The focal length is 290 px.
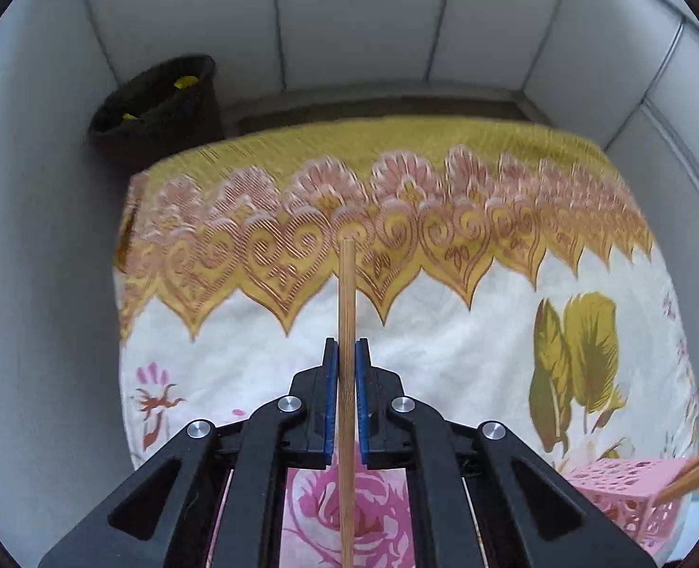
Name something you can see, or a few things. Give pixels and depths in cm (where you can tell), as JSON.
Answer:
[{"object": "dark waste bin", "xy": [160, 105]}, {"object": "bamboo chopstick", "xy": [347, 294], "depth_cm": 13.1}, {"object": "floral cloth", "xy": [443, 346], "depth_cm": 18.3}, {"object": "pink perforated holder", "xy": [632, 493]}]

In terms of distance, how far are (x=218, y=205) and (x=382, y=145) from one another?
5.85 inches

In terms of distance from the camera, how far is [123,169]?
447mm

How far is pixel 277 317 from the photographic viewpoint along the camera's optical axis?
7.10 inches

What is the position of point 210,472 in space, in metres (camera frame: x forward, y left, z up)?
(0.051, 0.032, -0.044)

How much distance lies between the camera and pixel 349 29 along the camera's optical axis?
49.3cm

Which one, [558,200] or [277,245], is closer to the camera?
[277,245]

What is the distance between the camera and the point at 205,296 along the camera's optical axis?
0.593 feet

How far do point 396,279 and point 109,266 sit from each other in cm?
50.1

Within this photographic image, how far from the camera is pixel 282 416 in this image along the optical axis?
64mm

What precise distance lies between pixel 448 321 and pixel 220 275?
15.9cm

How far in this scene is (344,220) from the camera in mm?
207

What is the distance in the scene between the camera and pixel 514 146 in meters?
0.260

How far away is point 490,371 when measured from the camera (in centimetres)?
17.9

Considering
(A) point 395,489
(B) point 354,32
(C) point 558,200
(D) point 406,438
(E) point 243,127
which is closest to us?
(D) point 406,438

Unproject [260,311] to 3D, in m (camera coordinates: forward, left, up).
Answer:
(0.181, 0.057, -0.018)

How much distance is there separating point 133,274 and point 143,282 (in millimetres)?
21

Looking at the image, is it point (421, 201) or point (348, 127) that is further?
point (348, 127)
